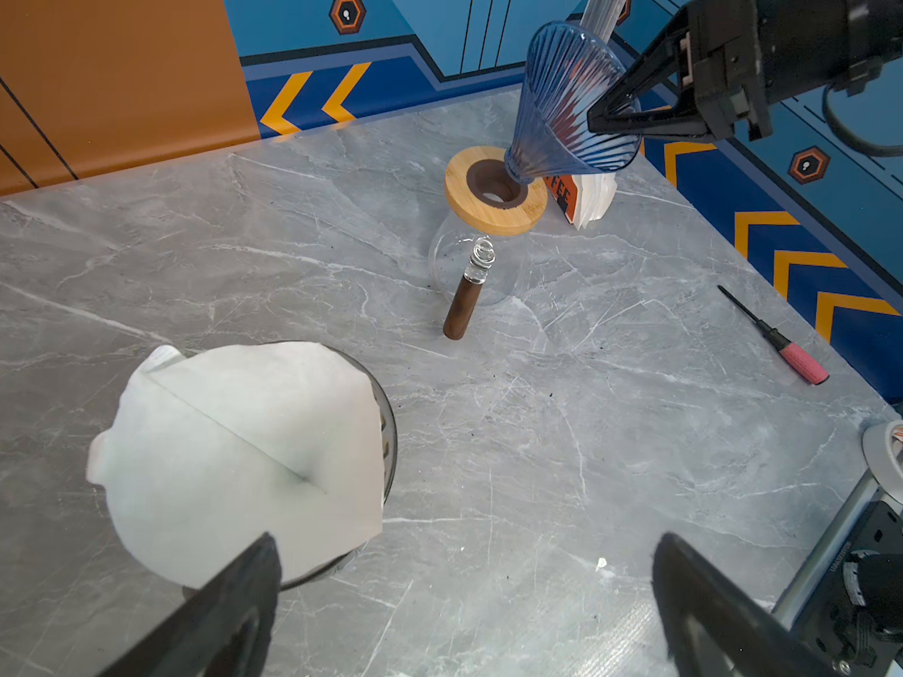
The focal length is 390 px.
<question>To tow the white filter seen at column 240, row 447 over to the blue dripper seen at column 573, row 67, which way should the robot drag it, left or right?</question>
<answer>right</answer>
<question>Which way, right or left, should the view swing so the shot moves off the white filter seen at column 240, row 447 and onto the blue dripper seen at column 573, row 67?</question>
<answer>right</answer>
